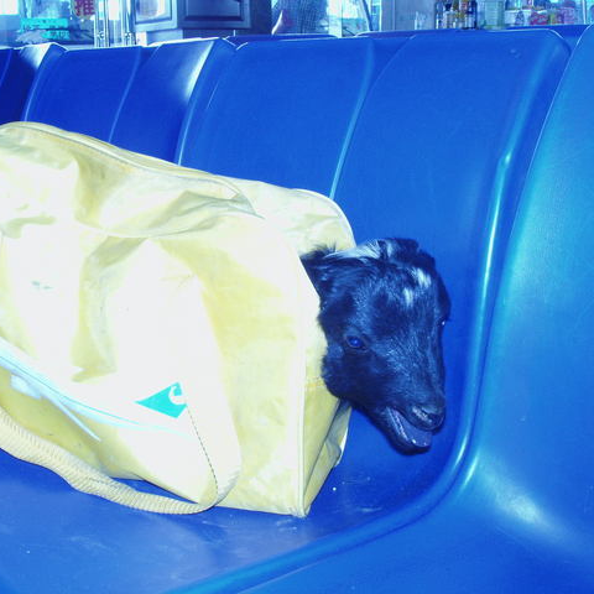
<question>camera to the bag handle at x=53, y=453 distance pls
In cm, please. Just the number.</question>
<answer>123</answer>
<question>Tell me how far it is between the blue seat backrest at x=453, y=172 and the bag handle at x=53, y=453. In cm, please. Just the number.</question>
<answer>45</answer>
